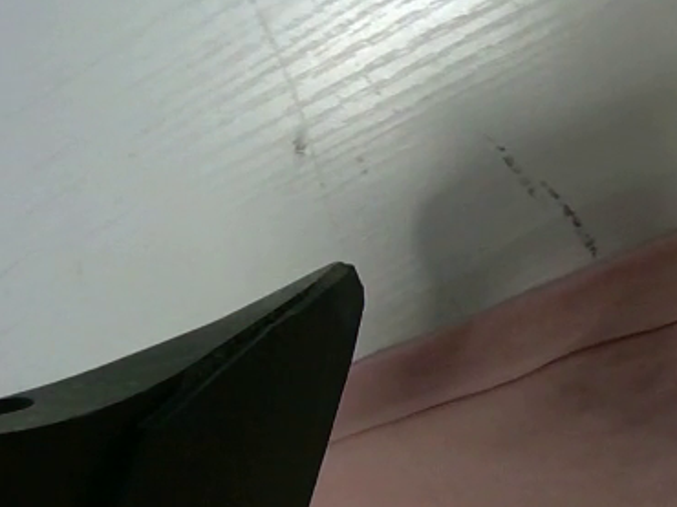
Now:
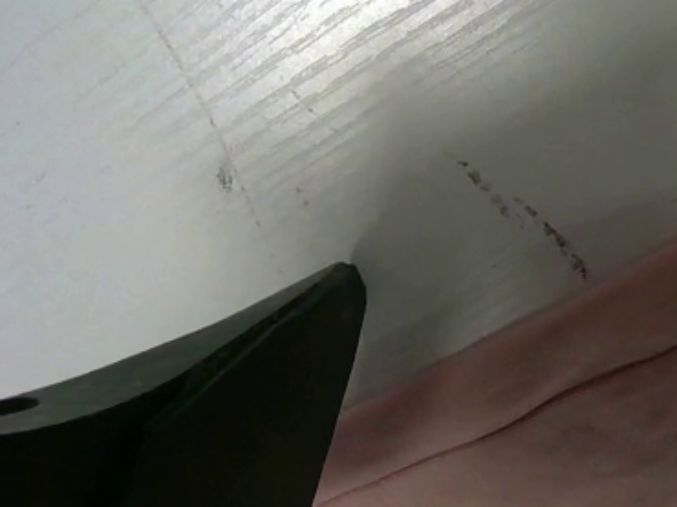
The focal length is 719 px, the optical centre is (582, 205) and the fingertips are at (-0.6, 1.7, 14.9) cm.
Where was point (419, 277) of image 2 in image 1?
[454, 242]
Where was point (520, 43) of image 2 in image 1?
[558, 50]
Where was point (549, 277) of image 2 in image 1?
[564, 251]
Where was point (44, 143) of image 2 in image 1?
[152, 103]
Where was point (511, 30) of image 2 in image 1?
[552, 39]
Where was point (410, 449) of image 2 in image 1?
[432, 392]
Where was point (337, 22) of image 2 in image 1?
[408, 22]
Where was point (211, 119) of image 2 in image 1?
[294, 94]
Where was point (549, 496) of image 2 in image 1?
[547, 446]
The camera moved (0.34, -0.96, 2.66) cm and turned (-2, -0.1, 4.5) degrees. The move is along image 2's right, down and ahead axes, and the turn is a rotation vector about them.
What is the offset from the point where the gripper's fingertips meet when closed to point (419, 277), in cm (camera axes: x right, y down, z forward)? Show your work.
In image 1: (454, 242)
Lens distortion: small
With the camera's turn undone = (454, 242) rotated by (2, 0.1, -4.5) degrees = (458, 227)
Shift in y = 227 − 277 = -50 px
Pixels from centre = 227 − 205 = 22 px
Depth = (focal length × move down − pixels from centre × move ahead) / shift = (719 × (-0.96) − 22 × 2.66) / (-50) = (-690.24 − 58.52) / (-50) = -748.76 / (-50) = 15.0 cm
Right of the camera = (x − centre x) × depth / focal length = (419 − 582) × 15.0 / 719 = -3.4 cm
Down from the camera = (y − centre y) × depth / focal length = (277 − 205) × 15.0 / 719 = 1.5 cm
From the fingertips = (right, down, depth) − fingertips = (-3.4, 1.5, 15.0) − (-0.6, 1.7, 14.9) = (-2.8, -0.2, 0.1) cm
If I closed now, would that point be between the fingertips? maybe
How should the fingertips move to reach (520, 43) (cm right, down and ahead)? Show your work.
In image 1: (558, 50)
Lens distortion: small
With the camera's turn undone = (558, 50) rotated by (2, 0.1, -4.5) degrees = (546, 26)
Shift in x = 546 − 520 = 26 px
Pixels from centre = 546 − 582 = -36 px
Depth = (focal length × move right − pixels from centre × move ahead) / shift = (719 × 0.34 − (-36) × 2.66) / 26 = (244.46 − (-95.76)) / 26 = 340.22 / 26 = 13.1 cm
Right of the camera = (x − centre x) × depth / focal length = (520 − 582) × 13.1 / 719 = -1.1 cm
Down from the camera = (y − centre y) × depth / focal length = (43 − 205) × 13.1 / 719 = -3.0 cm
From the fingertips = (right, down, depth) − fingertips = (-1.1, -3.0, 13.1) − (-0.6, 1.7, 14.9) = (-0.5, -4.7, -1.8) cm
If I closed now, would that point be between the fingertips? no
